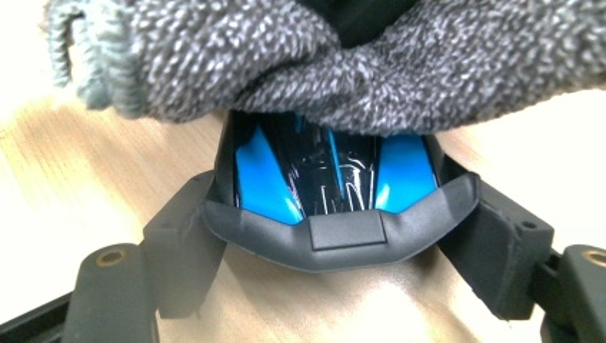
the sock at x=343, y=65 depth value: 0.07 m
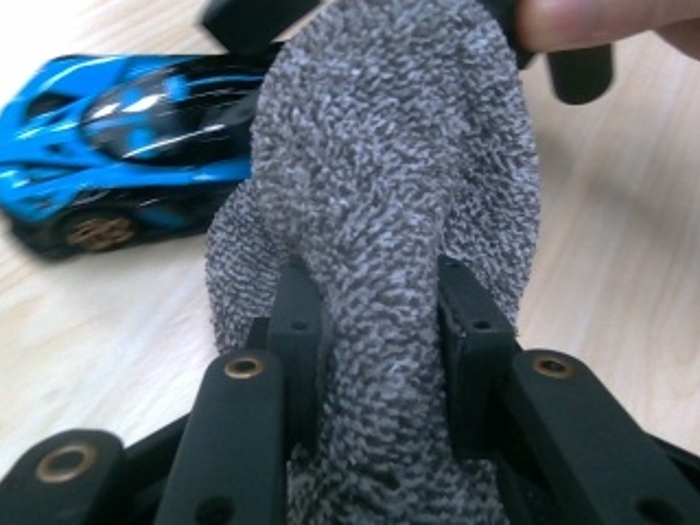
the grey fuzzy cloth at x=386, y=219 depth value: 0.08 m
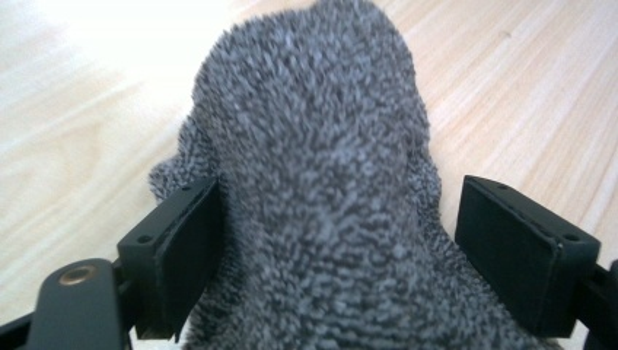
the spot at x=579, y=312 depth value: 0.06 m
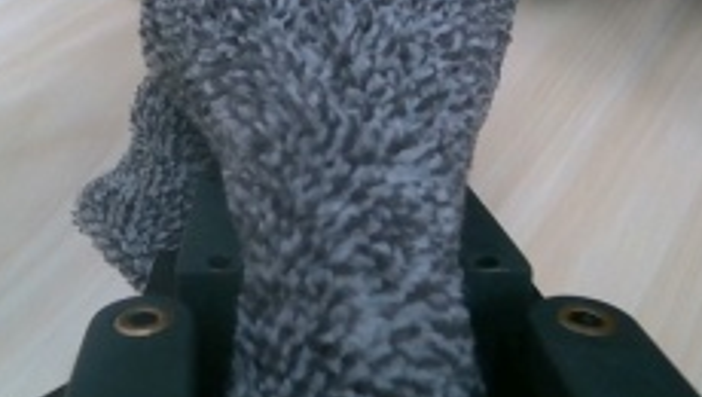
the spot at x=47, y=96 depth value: 0.17 m
